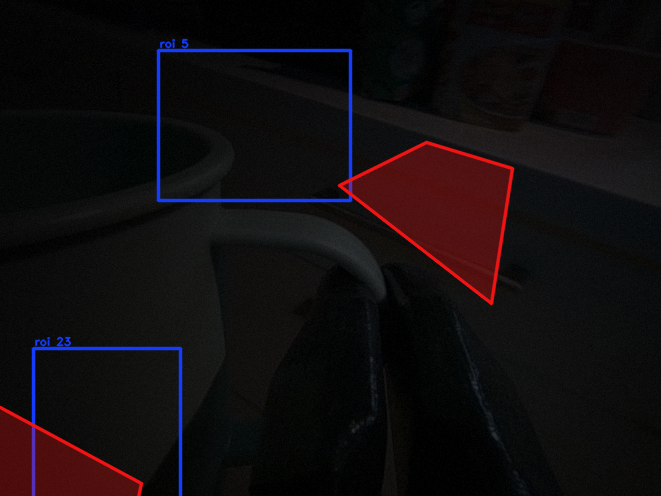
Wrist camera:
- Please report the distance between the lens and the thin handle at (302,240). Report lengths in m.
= 0.086
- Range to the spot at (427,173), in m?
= 0.378
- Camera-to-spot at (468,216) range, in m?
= 0.375
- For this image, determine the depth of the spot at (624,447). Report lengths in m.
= 0.370
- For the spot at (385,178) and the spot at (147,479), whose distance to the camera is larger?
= spot at (385,178)
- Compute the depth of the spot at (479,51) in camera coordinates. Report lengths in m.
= 0.398
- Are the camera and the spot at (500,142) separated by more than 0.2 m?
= Yes
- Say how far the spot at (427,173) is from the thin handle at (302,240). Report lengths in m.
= 0.310
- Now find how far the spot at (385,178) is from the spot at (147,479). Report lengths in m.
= 0.347
